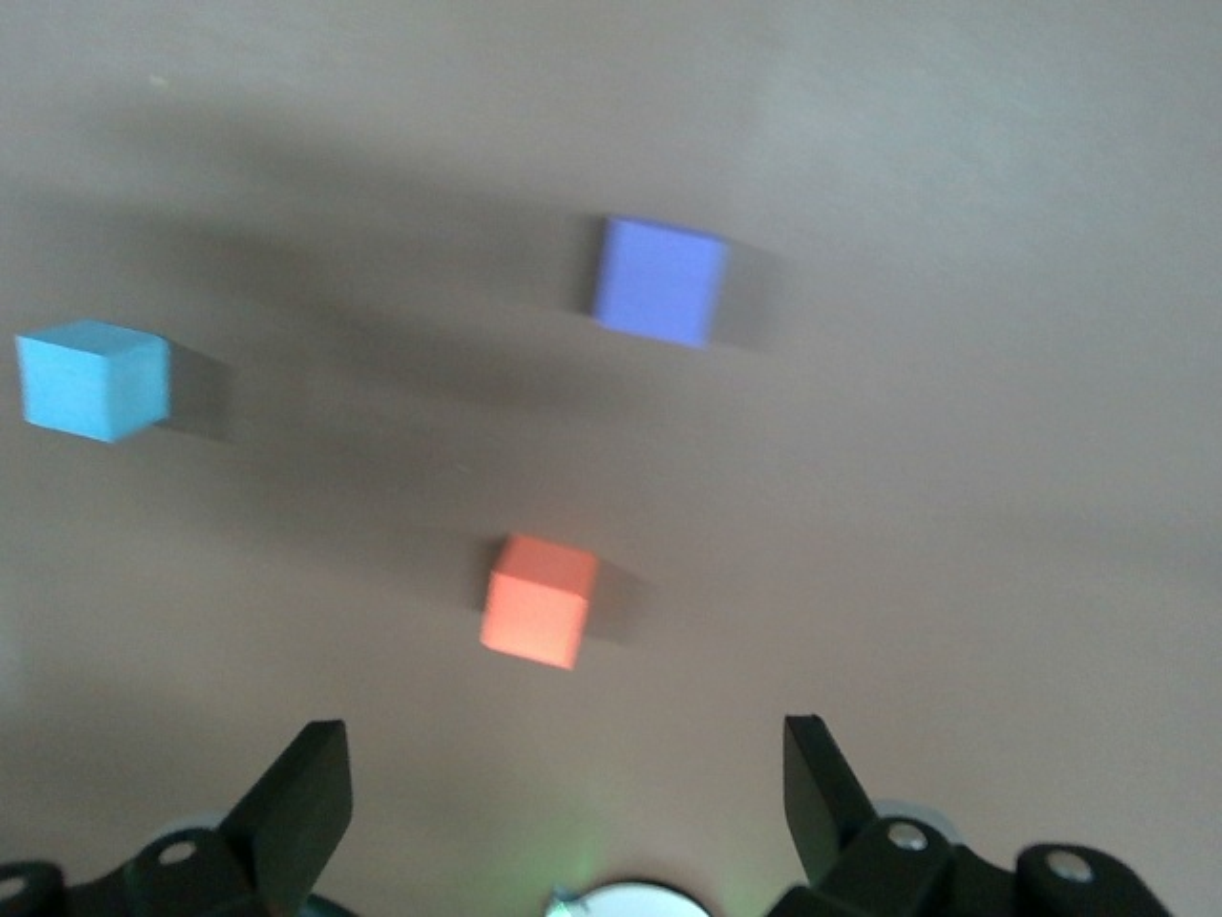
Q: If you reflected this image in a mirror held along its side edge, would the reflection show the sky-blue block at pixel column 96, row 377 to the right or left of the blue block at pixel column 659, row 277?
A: right
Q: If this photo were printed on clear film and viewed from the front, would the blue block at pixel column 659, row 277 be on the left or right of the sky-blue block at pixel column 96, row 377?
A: right
